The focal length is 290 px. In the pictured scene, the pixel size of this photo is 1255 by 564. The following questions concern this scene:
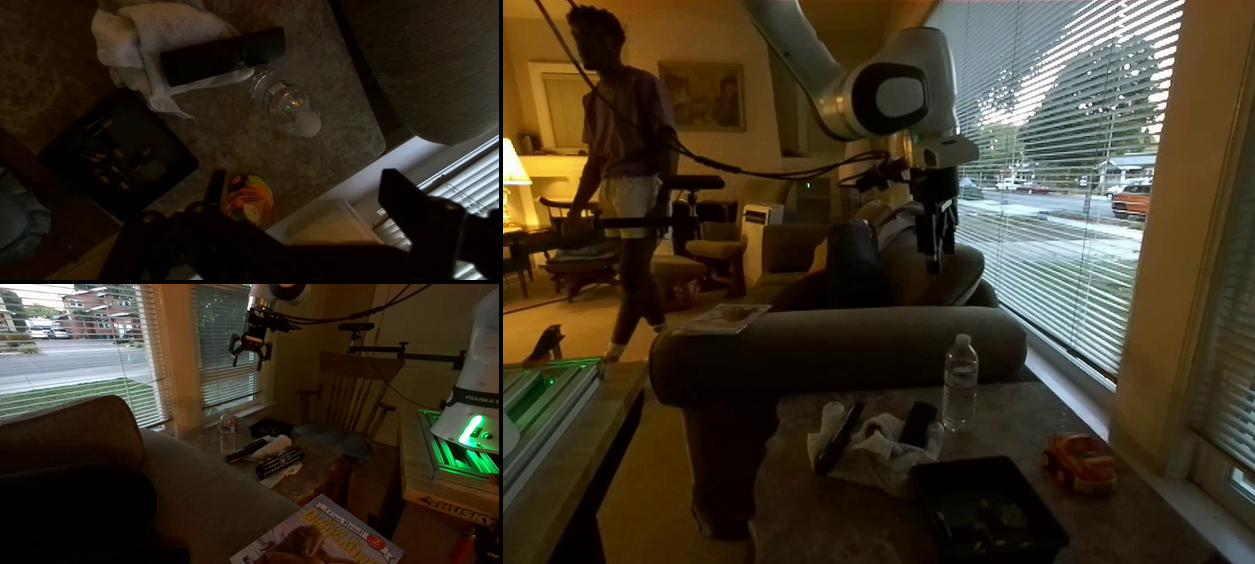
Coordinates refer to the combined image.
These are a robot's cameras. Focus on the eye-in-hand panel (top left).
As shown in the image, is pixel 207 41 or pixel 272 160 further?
pixel 272 160

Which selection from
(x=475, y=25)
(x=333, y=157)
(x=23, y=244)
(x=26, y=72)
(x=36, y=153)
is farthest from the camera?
(x=23, y=244)

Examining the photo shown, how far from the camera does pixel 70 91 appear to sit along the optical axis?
0.436m

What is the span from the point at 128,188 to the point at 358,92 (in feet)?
1.497

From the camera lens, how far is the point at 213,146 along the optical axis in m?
0.523

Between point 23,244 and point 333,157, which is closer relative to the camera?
point 333,157

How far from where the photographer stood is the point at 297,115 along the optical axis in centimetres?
33.3

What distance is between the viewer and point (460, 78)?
1.347ft

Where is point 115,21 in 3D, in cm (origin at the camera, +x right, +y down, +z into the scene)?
(-16.6, -14.9, 35.3)

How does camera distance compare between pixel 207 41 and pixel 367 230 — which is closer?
pixel 207 41

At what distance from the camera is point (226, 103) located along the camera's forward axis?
49.5cm

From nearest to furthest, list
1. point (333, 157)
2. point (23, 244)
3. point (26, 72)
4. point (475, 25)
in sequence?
point (475, 25)
point (26, 72)
point (333, 157)
point (23, 244)

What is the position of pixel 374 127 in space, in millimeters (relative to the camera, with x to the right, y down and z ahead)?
(252, -29, 580)

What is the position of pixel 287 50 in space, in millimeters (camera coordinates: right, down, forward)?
(62, -153, 478)

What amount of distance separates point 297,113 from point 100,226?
3.772ft

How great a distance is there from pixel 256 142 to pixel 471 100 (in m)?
0.346

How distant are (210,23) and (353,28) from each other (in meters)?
0.234

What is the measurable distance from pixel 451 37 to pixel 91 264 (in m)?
1.376

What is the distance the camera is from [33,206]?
0.615 meters

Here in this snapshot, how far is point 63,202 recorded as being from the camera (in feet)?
3.591

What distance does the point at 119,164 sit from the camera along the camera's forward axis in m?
0.487

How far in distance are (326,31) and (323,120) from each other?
16.0cm

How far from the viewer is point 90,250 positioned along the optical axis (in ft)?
3.993
